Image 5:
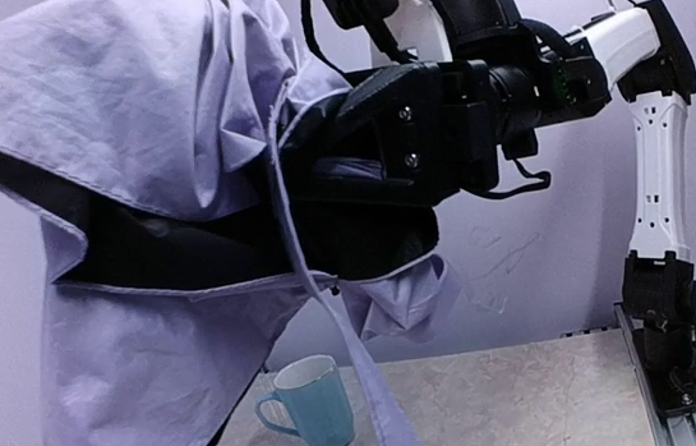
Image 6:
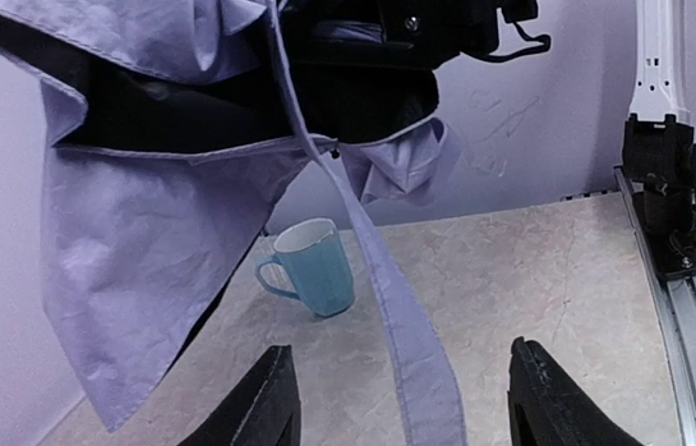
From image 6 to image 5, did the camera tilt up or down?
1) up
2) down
1
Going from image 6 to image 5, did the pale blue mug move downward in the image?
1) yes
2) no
1
